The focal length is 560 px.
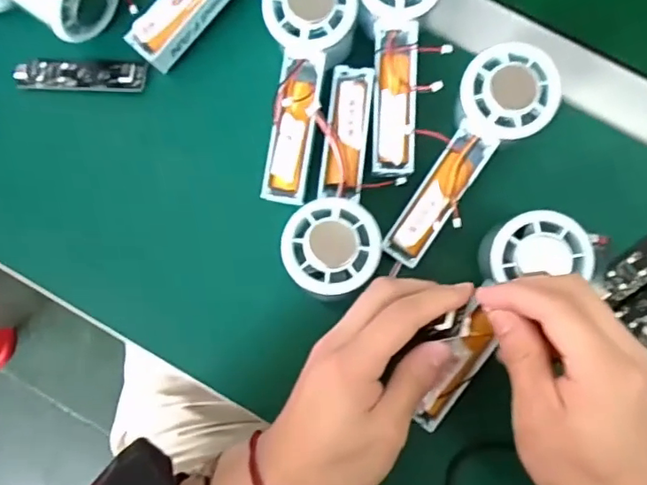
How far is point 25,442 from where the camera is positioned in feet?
4.665

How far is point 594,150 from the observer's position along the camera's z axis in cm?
40.3

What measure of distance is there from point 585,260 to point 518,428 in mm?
107

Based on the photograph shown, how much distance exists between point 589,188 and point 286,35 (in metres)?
0.246

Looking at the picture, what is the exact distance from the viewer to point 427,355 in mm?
308

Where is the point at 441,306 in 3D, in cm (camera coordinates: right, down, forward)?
(6.4, 3.5, 30.4)

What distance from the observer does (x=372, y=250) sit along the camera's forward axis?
33.2 centimetres

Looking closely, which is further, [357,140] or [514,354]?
[357,140]

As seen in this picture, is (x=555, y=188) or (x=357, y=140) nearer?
(x=357, y=140)

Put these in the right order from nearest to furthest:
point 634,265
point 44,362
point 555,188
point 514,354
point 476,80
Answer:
point 514,354
point 476,80
point 634,265
point 555,188
point 44,362

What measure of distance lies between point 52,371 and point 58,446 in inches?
16.94

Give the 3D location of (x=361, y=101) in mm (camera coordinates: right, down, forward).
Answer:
(25, -93, 368)

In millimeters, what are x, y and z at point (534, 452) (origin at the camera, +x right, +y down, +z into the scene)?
(104, 104, 276)

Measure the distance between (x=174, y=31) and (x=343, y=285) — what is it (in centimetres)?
21.5

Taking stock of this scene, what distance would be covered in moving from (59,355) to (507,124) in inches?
44.81

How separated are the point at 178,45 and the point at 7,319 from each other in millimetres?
963

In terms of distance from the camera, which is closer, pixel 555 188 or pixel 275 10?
pixel 275 10

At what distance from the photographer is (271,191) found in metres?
0.370

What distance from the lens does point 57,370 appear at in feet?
3.917

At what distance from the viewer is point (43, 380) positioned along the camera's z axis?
117.6 centimetres

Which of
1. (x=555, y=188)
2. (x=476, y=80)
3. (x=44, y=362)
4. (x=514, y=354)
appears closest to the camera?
(x=514, y=354)

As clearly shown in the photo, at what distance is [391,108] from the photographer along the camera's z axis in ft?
1.194

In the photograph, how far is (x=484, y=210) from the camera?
427mm
